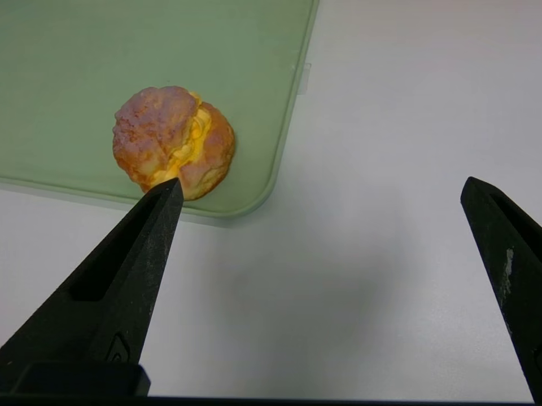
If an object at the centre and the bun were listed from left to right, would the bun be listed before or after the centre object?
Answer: before
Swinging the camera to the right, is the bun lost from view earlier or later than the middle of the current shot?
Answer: earlier
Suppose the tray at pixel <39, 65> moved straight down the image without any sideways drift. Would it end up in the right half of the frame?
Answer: no
